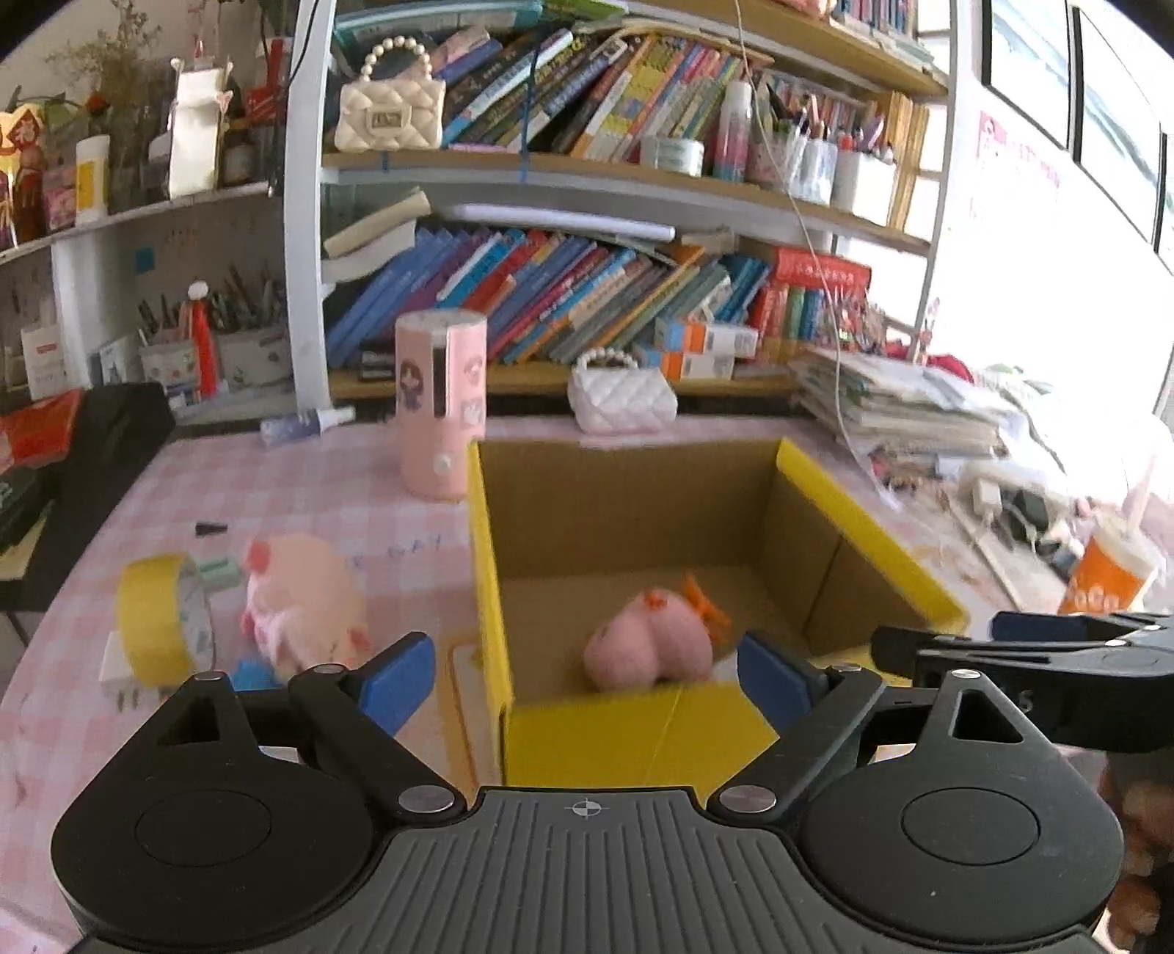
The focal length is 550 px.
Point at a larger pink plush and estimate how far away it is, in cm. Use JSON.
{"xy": [305, 606], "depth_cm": 27.7}
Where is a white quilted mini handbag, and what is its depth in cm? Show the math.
Location: (621, 393)
Edge pixels: (567, 394), (670, 386)
Size in pixels = √((670 − 567)² + (394 − 386)²) = 103 px
Actual size ≈ 13.1 cm
Distance from the camera = focal length × actual size ÷ size in pixels = 550 × 13.1 ÷ 103 = 70.0 cm
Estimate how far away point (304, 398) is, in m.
0.59
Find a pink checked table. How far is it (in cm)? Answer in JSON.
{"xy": [412, 547], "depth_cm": 43.5}
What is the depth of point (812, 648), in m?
0.37
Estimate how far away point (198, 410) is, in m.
0.61
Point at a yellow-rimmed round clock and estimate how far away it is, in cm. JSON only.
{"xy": [166, 617], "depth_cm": 23.7}
